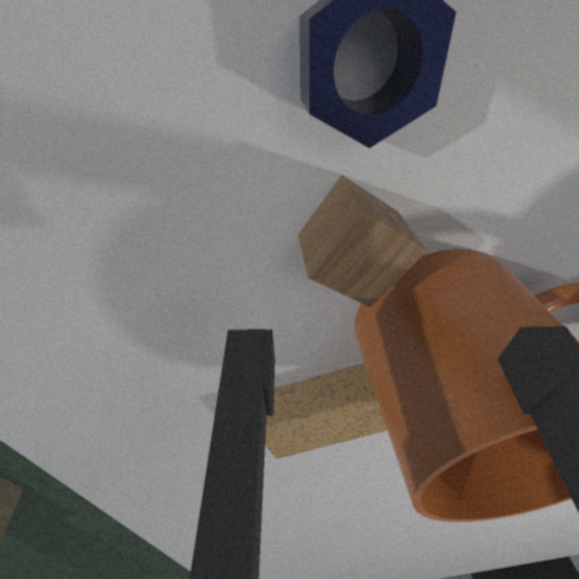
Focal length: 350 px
(1) lateral offset of the mug at (460,386) from the gripper fingers?
A) 3 centimetres to the left
B) 3 centimetres to the right
Solution: B
(2) what depth is the box at (323,412) at
A) 29 centimetres
B) 13 centimetres
C) 9 centimetres
D) 20 centimetres
Solution: D
(3) Along the direction of approach, how far does the nut at (406,78) lie ahead of the tips?
A) 1 centimetre
B) 2 centimetres
C) 3 centimetres
D) 6 centimetres
Solution: D
(4) Verify: TCP axis passes within 4 centimetres of the nut at (406,78).
A) Yes
B) No
Solution: B
